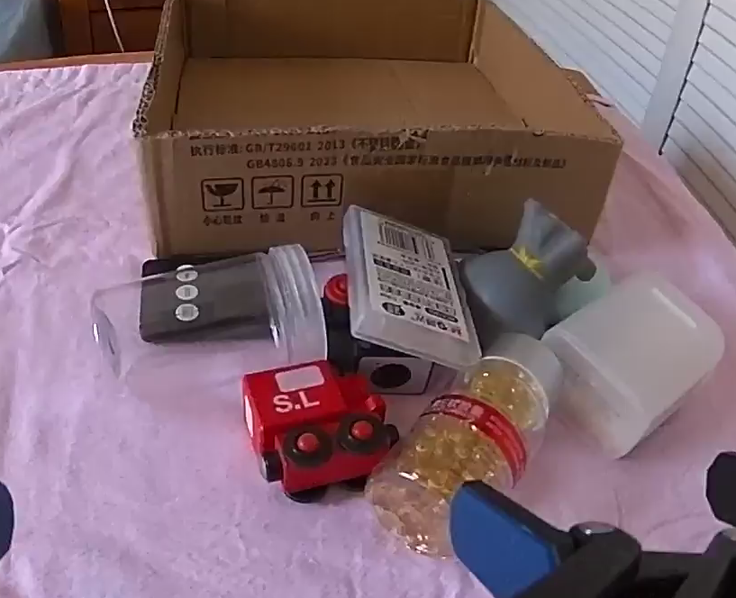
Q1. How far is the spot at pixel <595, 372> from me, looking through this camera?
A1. It's 27.3 cm away.

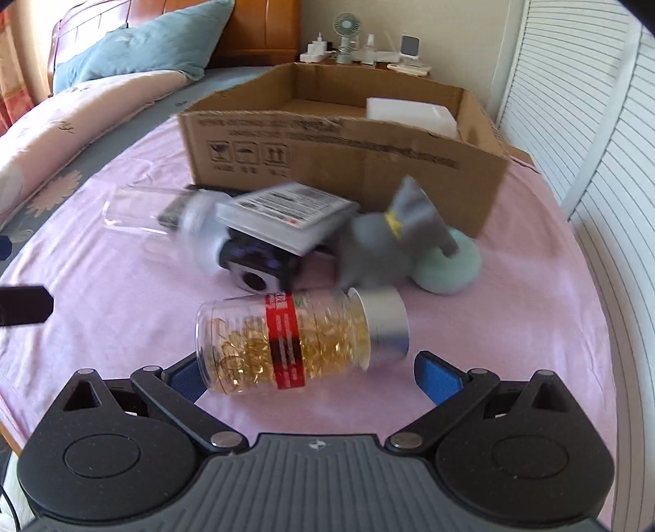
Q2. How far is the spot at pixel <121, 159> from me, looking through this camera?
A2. It's 31.3 cm away.

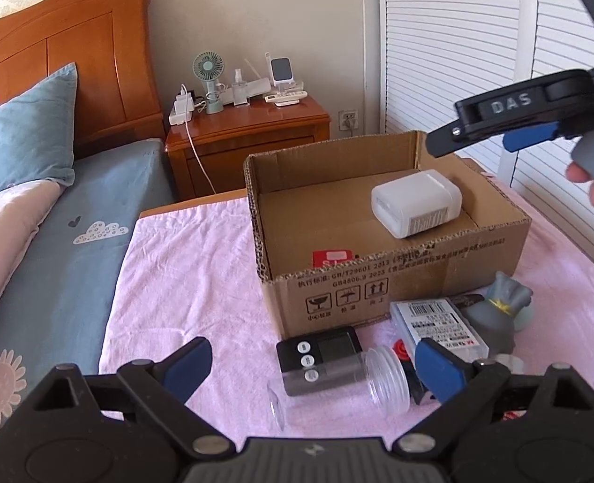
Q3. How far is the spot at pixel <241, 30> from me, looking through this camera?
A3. It's 108.8 cm away.

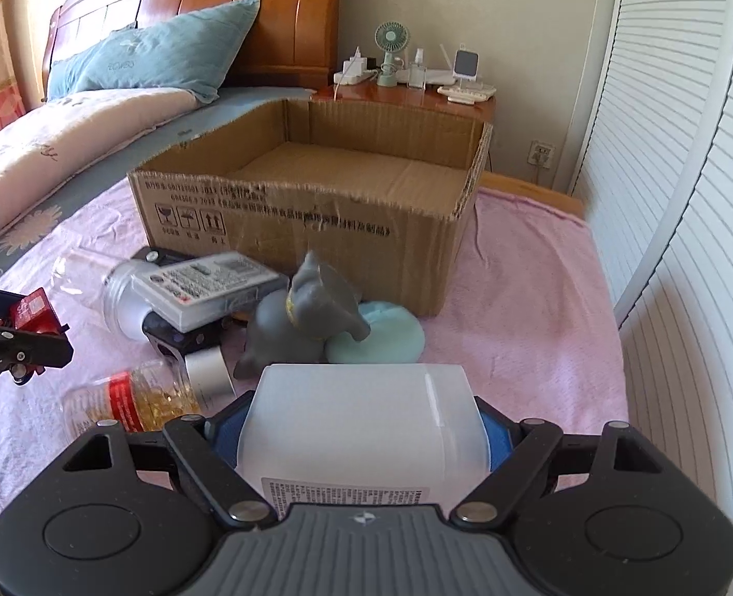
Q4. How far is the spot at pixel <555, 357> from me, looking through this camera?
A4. It's 23.0 cm away.

